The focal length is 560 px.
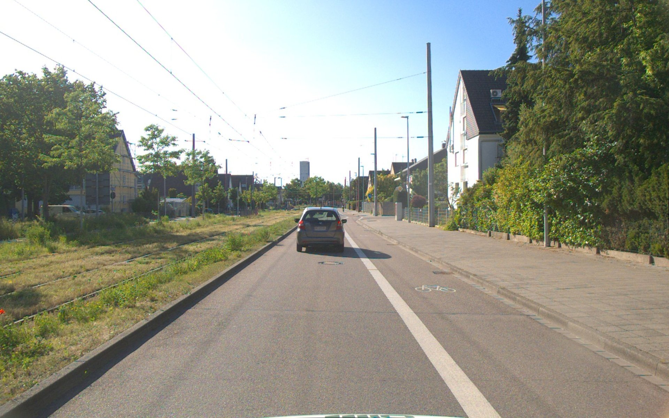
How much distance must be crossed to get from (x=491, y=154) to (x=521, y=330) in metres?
40.9

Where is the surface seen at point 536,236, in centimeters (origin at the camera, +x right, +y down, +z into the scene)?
(704, 106, 2013)

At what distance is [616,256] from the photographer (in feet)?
48.5

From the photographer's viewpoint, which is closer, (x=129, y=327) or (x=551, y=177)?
(x=129, y=327)

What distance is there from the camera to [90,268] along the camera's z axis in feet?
45.6

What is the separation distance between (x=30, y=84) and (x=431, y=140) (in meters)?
25.5

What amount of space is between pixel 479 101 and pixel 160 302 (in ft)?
145

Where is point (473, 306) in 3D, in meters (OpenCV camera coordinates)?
(2.12, 1.54, 8.96)

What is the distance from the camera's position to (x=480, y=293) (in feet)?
34.1

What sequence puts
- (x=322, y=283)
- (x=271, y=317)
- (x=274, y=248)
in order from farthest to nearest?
(x=274, y=248)
(x=322, y=283)
(x=271, y=317)

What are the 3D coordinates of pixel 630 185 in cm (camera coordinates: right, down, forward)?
(696, -45, 1345)

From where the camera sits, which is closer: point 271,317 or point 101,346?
point 101,346

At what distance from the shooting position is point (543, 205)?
62.3ft

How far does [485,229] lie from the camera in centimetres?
2691

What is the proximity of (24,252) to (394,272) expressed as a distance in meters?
11.8

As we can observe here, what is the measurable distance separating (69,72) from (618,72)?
35099 millimetres

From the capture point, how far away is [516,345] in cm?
634

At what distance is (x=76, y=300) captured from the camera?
910 cm

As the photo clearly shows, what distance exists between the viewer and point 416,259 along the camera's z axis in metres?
17.3

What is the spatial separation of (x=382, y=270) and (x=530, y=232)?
8.66 m

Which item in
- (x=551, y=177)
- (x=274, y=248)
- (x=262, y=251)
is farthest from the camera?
(x=274, y=248)

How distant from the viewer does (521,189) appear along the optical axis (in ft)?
64.4

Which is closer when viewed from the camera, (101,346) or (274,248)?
(101,346)
